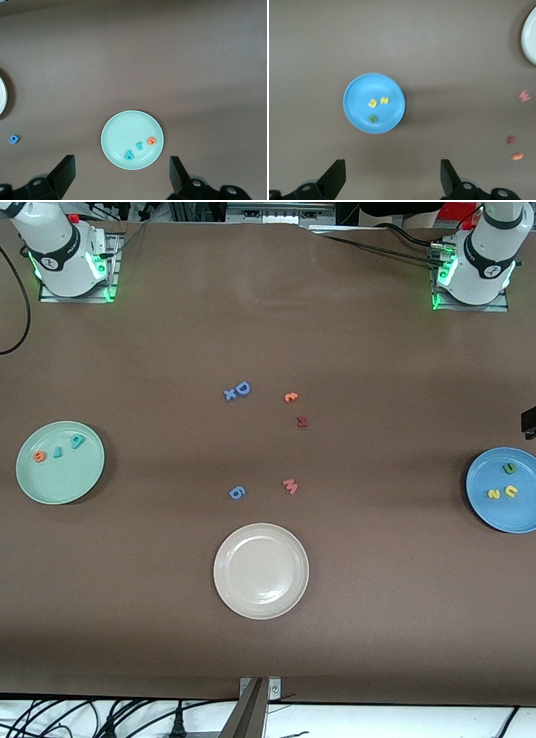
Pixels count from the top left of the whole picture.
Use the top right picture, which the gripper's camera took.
Question: Where's the blue plate near [359, 95] relative to the claw, left or right?
Answer: left

Question: Tell me the along-axis distance from the gripper's tips to the blue plate near [359, 95]. Use millimetres.
Answer: 375

Question: From the camera's perspective on the wrist, up or down to point at the blue plate near [359, 95]?
Answer: up

